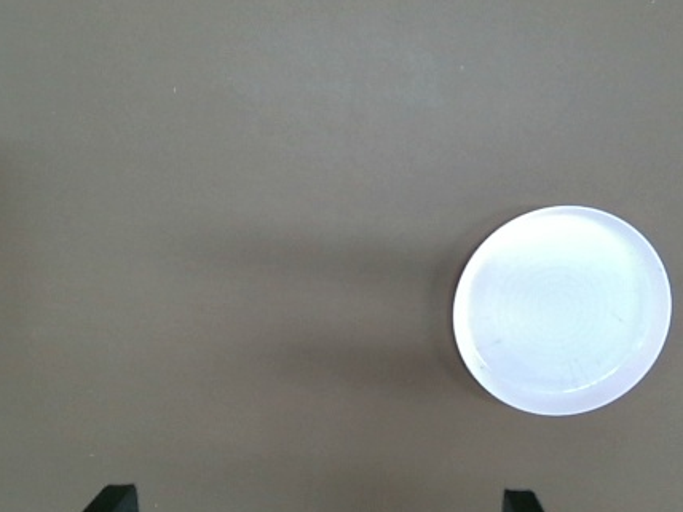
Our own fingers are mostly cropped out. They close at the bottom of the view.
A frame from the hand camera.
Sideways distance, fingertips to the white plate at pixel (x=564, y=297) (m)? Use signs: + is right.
+0.185
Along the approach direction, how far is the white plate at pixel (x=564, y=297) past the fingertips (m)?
0.375
